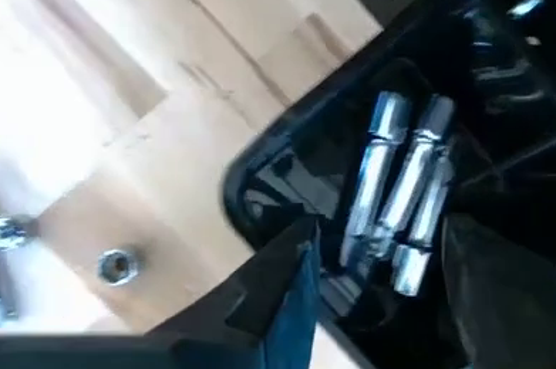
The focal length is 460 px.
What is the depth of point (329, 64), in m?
0.249
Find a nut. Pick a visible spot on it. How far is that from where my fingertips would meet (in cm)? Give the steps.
Where the fingertips would meet: at (379, 238), depth ≈ 10.9 cm
Nut: at (117, 263), depth ≈ 20.3 cm
Forward = object depth − fingertip depth = 20.3 − 10.9 = 9.4 cm
Right of the fingertips ≈ -10.7 cm
Down from the fingertips ≈ 2.7 cm
Total distance = √(forward² + right² + down²) = √(9.4² + (-10.7)² + 2.7²) = 14.5 cm
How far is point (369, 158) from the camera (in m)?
0.180
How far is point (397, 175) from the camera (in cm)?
18.1
